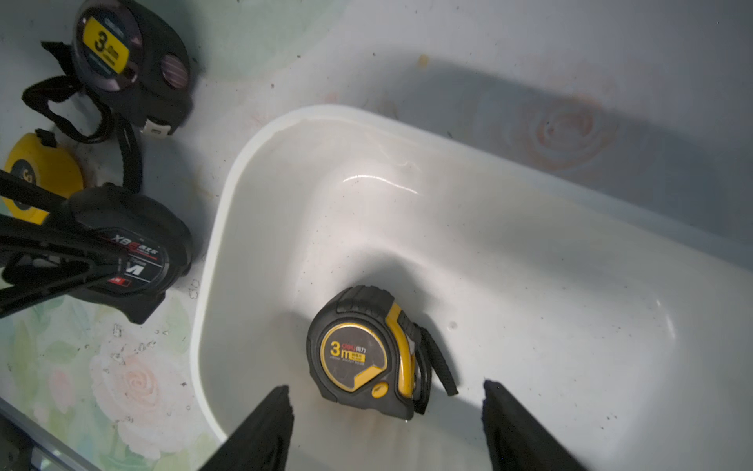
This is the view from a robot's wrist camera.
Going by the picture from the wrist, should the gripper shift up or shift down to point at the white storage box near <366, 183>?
up
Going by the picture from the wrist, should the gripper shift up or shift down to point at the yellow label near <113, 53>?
up
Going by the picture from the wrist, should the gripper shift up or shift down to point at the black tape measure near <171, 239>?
up
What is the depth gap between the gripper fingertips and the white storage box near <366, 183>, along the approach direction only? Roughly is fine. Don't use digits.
ten centimetres
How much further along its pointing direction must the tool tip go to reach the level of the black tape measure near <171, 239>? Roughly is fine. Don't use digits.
nine centimetres
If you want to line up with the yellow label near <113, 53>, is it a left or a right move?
left
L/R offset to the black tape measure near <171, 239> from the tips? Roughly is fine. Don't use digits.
fourteen centimetres to the left
